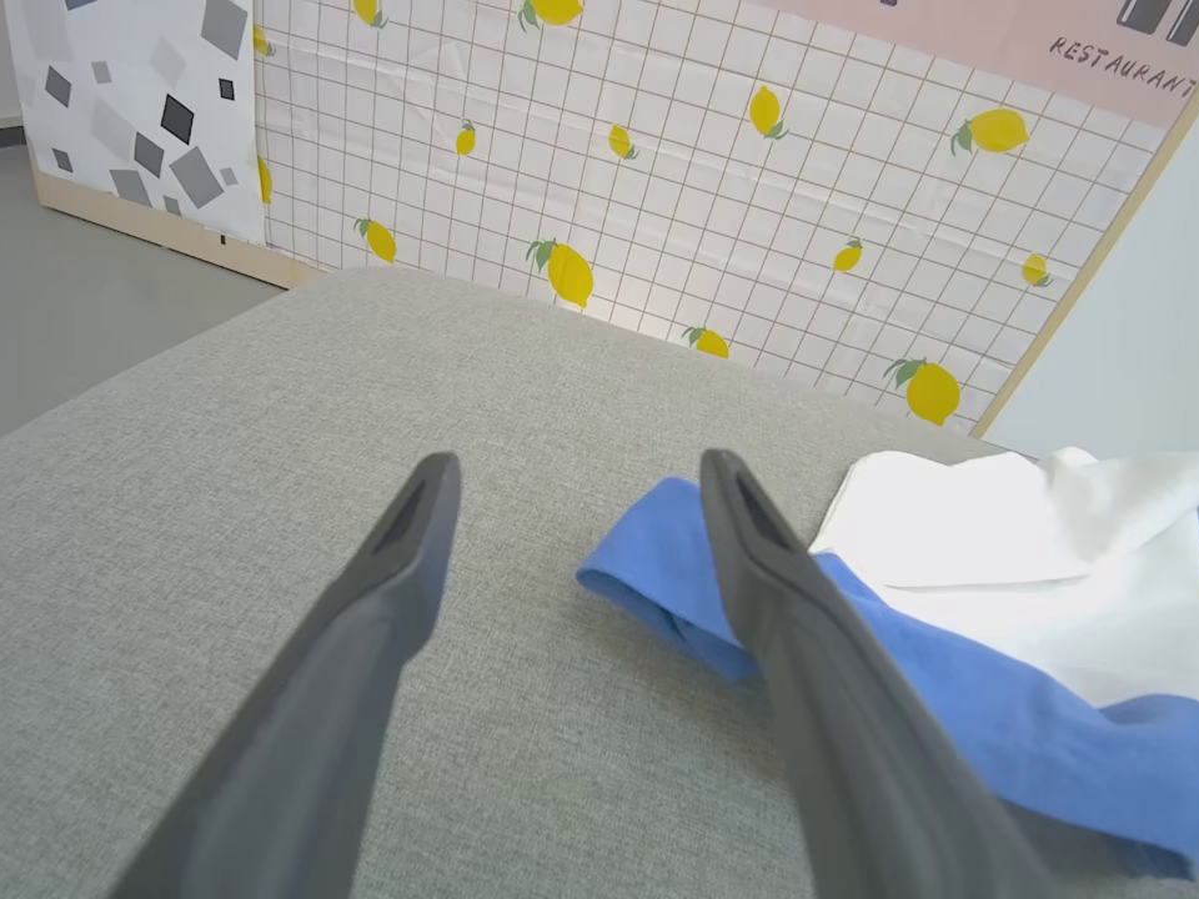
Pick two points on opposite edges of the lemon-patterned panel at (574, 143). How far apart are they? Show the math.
Actual size ≈ 122.3 cm
Opposite edges: (259, 63), (1080, 273)
Size in pixels = √((1080 - 259)² + (273 - 63)²) = 847 px
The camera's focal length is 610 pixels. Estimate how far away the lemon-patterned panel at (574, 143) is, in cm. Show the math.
Distance = focal length × actual size / size in pixels = 610 × 122.3 / 847 = 88.1 cm
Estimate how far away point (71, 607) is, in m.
0.200
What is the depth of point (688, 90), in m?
0.805
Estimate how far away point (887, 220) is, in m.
0.816
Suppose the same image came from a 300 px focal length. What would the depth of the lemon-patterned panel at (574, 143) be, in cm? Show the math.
Distance = focal length × actual size / size in pixels = 300 × 122.3 / 847 = 43.3 cm
